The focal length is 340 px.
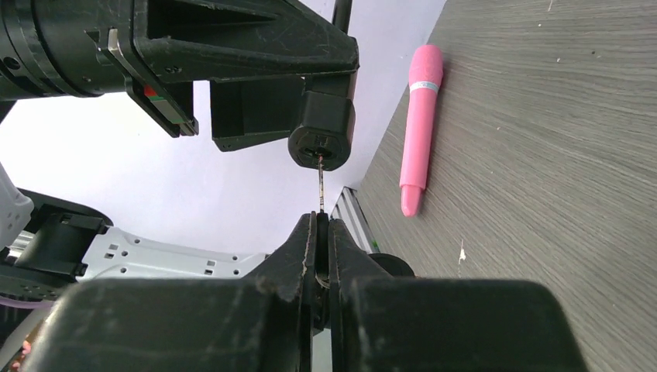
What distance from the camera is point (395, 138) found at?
55.2cm

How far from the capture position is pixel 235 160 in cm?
66.1

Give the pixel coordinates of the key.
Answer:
(321, 182)

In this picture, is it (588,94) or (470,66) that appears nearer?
(588,94)

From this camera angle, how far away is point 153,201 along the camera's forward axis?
2.210 feet

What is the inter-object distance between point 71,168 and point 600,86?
2.568ft

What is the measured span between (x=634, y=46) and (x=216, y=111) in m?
0.280

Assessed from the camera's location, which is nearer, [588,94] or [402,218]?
[588,94]

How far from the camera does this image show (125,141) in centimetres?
61.6

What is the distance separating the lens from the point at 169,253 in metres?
0.369

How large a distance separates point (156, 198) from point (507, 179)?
0.633m

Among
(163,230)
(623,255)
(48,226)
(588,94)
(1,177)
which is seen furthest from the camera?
(163,230)

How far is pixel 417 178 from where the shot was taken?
40.8 centimetres

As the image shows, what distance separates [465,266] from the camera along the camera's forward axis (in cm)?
31.3

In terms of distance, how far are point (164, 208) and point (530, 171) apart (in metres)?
0.654

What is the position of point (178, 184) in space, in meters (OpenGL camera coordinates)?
(-0.303, 0.006, -0.666)

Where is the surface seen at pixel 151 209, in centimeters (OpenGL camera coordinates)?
(-36.6, -4.6, -68.1)

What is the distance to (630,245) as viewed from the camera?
0.634 ft
